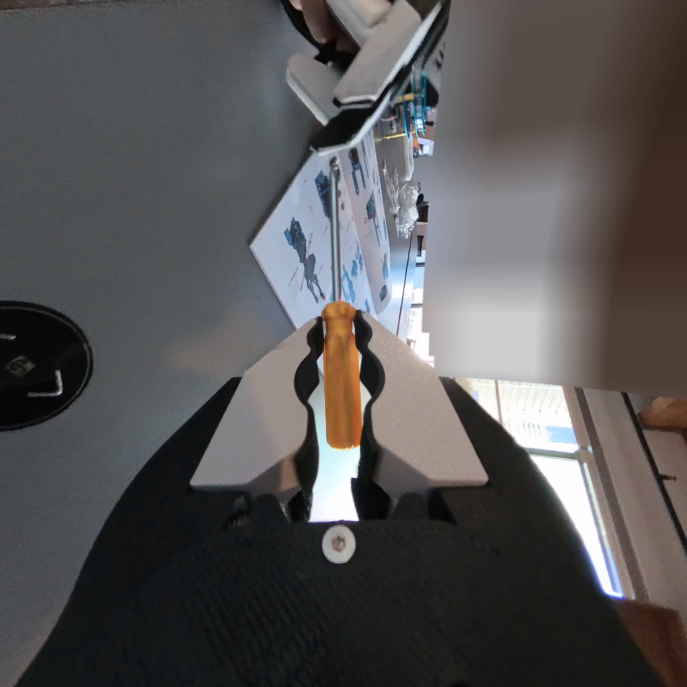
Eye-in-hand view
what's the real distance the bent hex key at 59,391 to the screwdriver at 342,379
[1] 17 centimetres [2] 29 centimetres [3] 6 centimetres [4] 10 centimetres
[4]
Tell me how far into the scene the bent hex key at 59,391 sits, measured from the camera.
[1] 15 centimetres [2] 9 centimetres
[2]
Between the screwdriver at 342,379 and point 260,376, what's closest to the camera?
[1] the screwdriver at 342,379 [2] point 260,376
[2]
